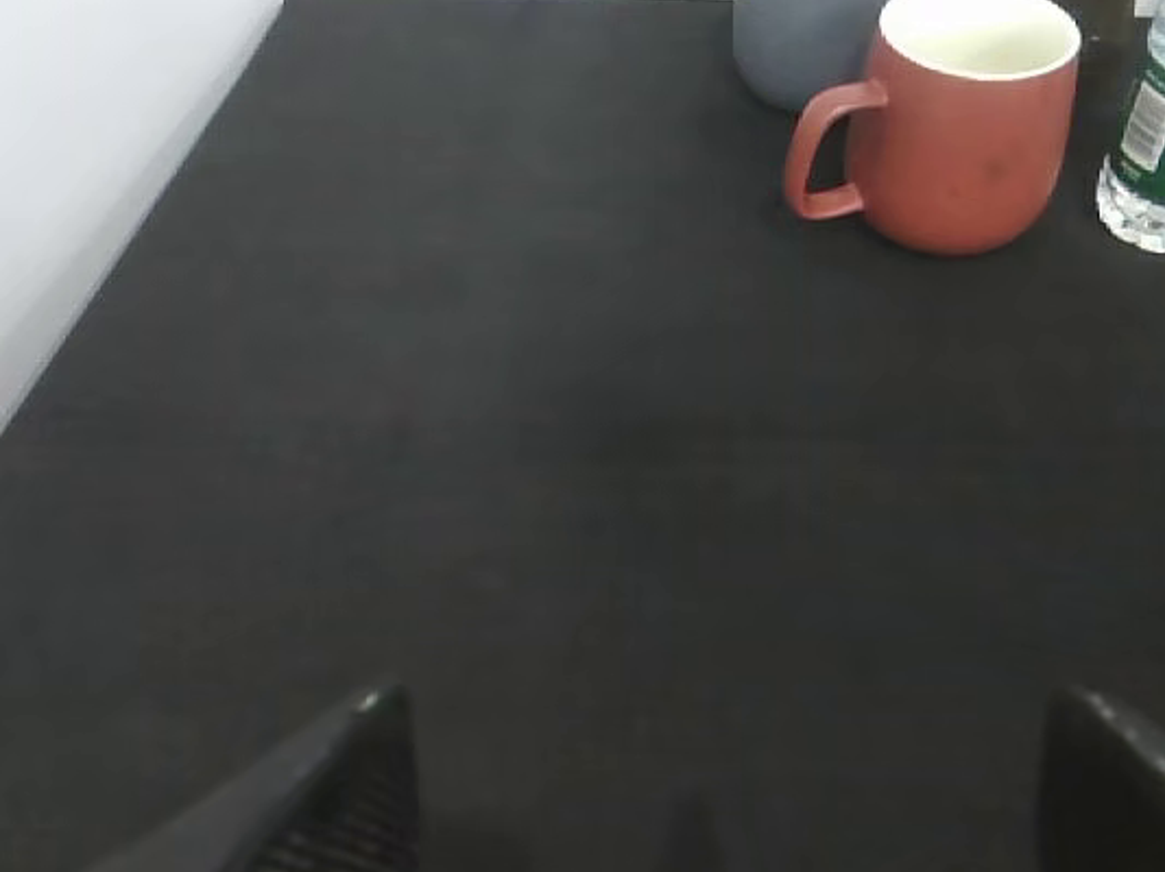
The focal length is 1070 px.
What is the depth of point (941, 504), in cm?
36.3
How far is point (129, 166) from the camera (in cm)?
52.4
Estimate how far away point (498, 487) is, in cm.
36.6
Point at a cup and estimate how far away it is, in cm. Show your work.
Location: (956, 105)
Edges: (850, 85), (1064, 146)
Span in pixels = √((1064 - 850)² + (146 - 85)²) = 223 px
True span ≈ 8.5 cm
Depth = focal length · true span / span in pixels = 1070 · 8.5 / 223 = 40.8 cm
